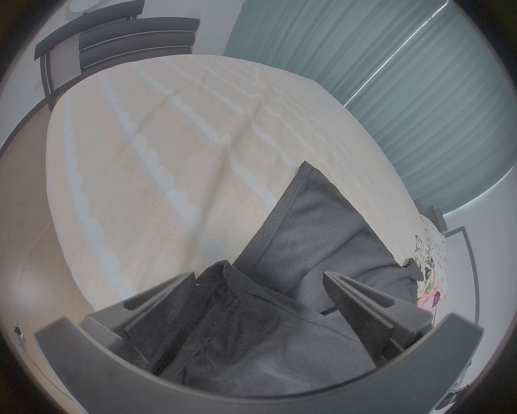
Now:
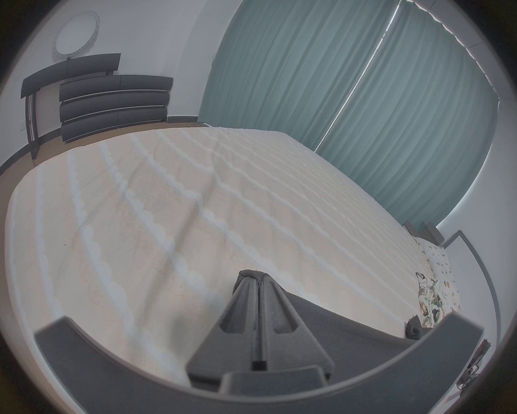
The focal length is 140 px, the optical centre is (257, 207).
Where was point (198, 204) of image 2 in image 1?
[260, 102]
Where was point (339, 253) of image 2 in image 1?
[356, 171]
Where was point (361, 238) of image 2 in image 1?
[374, 176]
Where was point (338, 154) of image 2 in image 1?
[365, 114]
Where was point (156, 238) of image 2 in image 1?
[235, 110]
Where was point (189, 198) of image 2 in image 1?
[252, 98]
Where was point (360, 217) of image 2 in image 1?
[375, 164]
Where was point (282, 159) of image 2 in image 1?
[314, 99]
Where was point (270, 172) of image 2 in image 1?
[306, 103]
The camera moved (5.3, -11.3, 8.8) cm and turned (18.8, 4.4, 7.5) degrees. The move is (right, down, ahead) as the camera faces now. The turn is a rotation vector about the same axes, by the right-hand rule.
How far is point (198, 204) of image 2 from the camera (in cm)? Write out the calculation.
Same point in image 1: (260, 102)
Lens distortion: too large to triangulate
Estimated depth ~ 20.2 cm
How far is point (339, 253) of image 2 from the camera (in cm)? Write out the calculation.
Same point in image 1: (356, 171)
Lens distortion: too large to triangulate
Estimated depth ~ 26.3 cm
